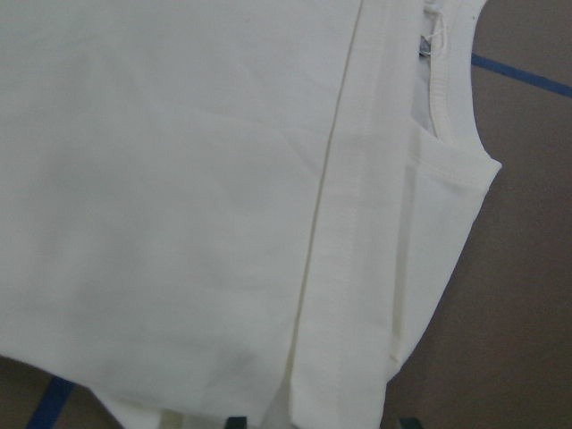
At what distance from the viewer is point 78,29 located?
248 mm

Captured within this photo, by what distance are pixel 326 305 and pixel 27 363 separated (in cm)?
13.3

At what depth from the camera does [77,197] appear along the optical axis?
20.5 cm

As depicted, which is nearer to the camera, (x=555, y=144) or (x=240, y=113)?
(x=240, y=113)

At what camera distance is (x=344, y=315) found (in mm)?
200

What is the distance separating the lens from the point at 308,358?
0.19 metres

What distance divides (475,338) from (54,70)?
26.9 cm

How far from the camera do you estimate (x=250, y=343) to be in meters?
0.19

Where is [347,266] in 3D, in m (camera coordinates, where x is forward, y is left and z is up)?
(0.211, -0.031, -0.027)

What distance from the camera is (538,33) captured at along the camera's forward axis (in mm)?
307

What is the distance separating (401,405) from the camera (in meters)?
0.19

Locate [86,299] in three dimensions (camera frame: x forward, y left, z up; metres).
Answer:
(0.188, 0.091, -0.039)

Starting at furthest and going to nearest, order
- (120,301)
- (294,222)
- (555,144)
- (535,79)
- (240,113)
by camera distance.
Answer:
(535,79), (555,144), (240,113), (294,222), (120,301)

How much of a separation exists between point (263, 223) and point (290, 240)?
0.66 inches

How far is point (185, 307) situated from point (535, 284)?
7.28 inches

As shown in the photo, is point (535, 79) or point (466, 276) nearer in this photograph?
point (466, 276)

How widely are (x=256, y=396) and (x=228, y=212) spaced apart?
8.9 cm

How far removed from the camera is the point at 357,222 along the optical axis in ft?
0.73

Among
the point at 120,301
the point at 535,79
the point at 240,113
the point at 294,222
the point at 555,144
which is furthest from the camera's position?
the point at 535,79

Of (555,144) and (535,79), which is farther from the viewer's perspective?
(535,79)

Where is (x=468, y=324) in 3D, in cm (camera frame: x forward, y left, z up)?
(20.9, -9.2, -5.7)

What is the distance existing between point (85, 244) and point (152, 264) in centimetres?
3.3

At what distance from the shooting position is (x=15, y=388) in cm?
17.1
